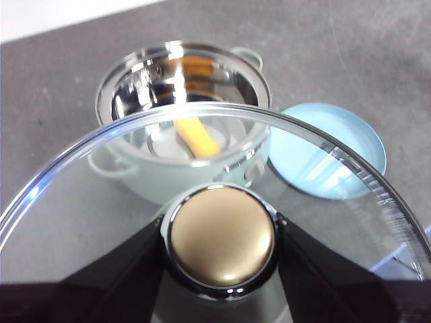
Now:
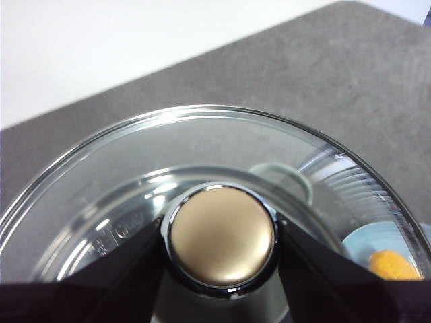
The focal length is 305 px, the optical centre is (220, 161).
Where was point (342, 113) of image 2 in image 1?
[314, 41]
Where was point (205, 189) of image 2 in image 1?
moved
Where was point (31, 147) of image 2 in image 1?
[81, 40]
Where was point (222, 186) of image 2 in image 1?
moved
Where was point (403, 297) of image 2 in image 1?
on the gripper
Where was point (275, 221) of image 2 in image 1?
on the gripper
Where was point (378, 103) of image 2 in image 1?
[344, 36]
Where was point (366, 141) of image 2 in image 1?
[325, 61]
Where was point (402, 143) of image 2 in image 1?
[351, 65]
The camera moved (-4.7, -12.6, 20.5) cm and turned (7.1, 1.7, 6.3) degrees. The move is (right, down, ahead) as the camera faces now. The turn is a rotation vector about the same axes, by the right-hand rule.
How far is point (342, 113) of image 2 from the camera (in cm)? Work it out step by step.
Same point in image 1: (314, 41)
Lens distortion: small
Without the rotation = (314, 41) rotated by (-7.1, -1.7, -6.3) degrees = (290, 75)
Shift in x = 290 - 342 = -52 px
Pixels from centre = 290 - 220 = 70 px
Depth = (focal length · move right - pixels from centre · move ahead) / shift = (305 · (-4.7) - 70 · 20.5) / (-52) = (-1433.5 - 1435) / (-52) = -2868.5 / (-52) = 55.2 cm
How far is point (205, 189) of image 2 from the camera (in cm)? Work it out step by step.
Same point in image 1: it moved, so can't triangulate
Depth by eye ≈ 10.8 cm
